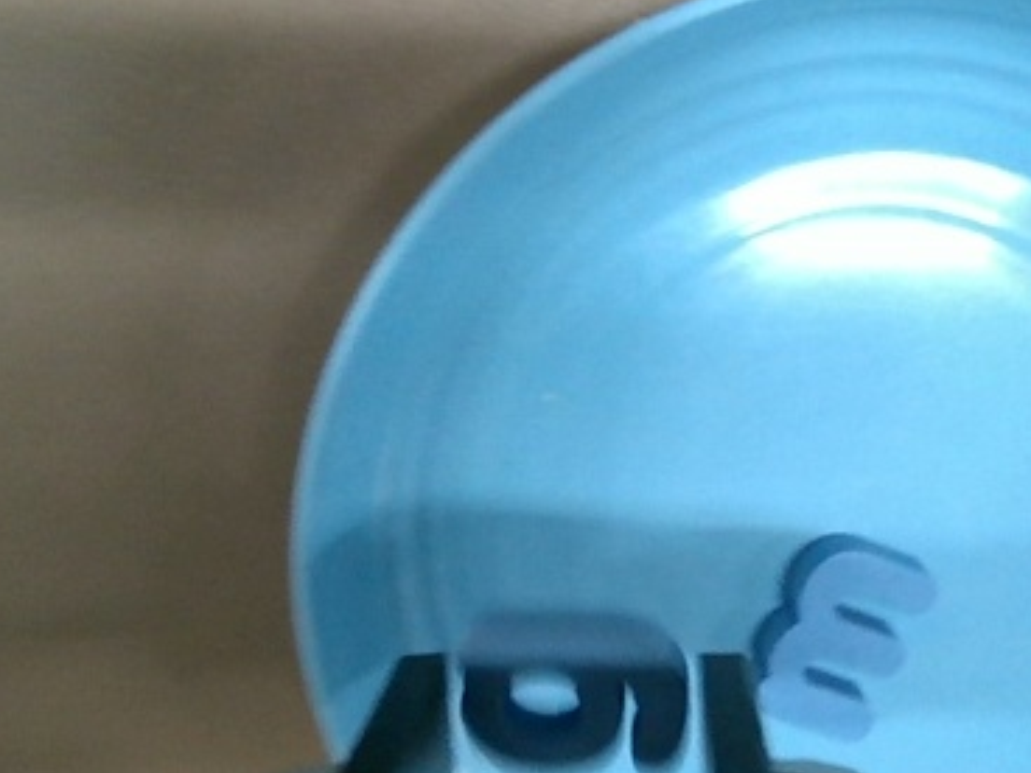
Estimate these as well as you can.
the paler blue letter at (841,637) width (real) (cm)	2.6
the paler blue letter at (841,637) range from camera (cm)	19.6
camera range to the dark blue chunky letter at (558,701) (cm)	16.2
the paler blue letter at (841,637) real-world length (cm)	3.8
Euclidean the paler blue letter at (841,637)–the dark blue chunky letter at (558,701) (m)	0.059
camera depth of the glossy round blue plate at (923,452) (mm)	194
